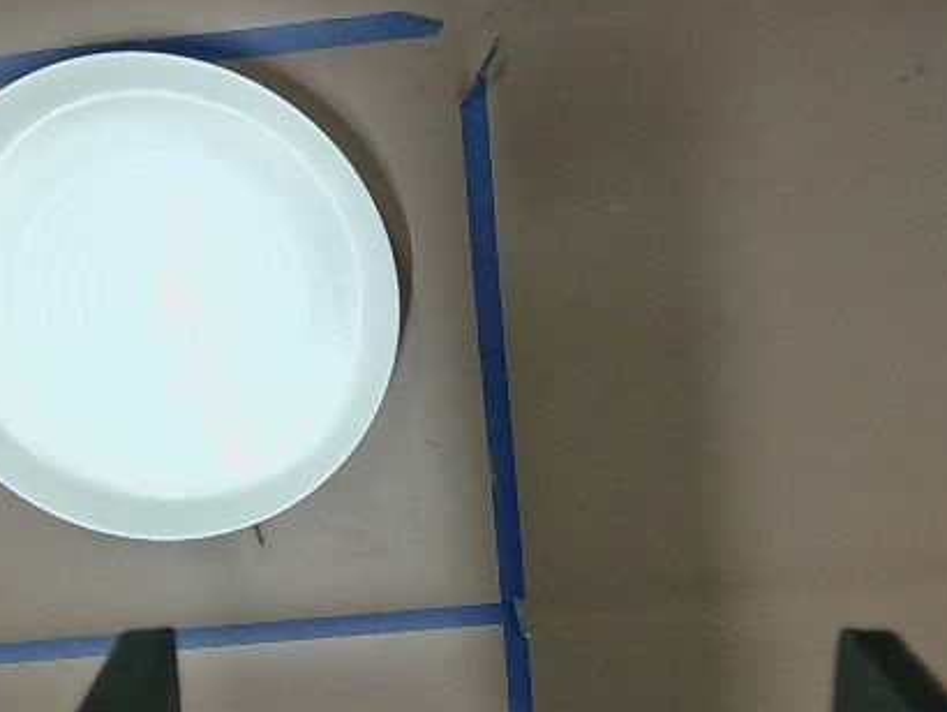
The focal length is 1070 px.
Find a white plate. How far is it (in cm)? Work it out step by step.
Pixel: (148, 283)
Edge pixels: (150, 54), (150, 537)
Span in pixels = 537 - 54 = 483 px
Physical span ≈ 18.4 cm
Depth = focal length · physical span / span in pixels = 1070 · 18.4 / 483 = 40.8 cm
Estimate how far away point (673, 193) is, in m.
0.389
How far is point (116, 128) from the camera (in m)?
0.384
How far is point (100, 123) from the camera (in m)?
0.383
